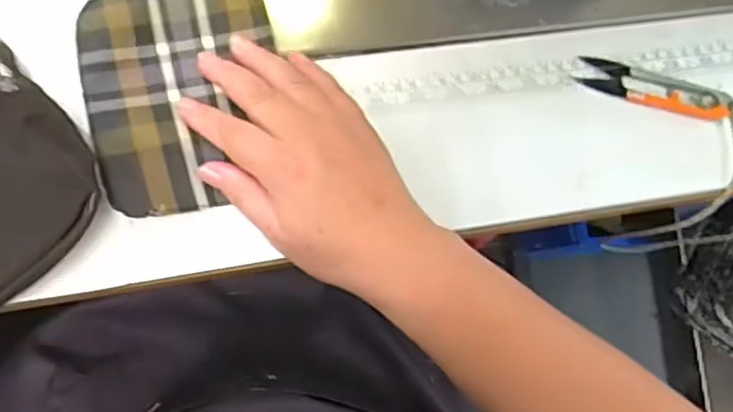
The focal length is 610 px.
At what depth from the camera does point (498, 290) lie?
0.36 metres

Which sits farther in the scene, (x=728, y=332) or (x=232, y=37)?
(x=728, y=332)

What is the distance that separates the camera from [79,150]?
0.31 metres

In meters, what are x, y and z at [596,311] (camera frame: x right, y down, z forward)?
(0.402, 0.193, 1.168)

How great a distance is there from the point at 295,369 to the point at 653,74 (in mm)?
340

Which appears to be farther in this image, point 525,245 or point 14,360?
point 525,245

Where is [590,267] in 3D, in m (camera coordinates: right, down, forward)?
(0.390, 0.116, 1.169)

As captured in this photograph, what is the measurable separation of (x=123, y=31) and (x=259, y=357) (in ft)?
0.97

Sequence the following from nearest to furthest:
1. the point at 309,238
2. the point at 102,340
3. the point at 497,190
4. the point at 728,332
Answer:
the point at 309,238, the point at 497,190, the point at 102,340, the point at 728,332

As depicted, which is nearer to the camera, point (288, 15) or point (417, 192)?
point (417, 192)

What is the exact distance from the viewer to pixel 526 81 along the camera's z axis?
419 millimetres

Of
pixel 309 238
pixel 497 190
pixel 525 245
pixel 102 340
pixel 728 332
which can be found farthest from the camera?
pixel 525 245

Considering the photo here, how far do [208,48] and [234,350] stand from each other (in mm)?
269

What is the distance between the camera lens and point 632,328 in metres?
1.15

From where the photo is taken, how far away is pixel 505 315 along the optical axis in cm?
36.2

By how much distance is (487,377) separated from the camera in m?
0.36

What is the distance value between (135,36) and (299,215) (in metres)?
0.15

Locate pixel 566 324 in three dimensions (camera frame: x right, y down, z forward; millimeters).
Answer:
(111, 69, 366)

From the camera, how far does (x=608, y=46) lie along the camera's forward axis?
43.8cm

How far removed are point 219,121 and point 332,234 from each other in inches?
3.48

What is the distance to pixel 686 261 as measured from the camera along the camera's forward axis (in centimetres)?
70.2

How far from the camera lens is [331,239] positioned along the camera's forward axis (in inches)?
12.37

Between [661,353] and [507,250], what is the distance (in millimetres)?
343
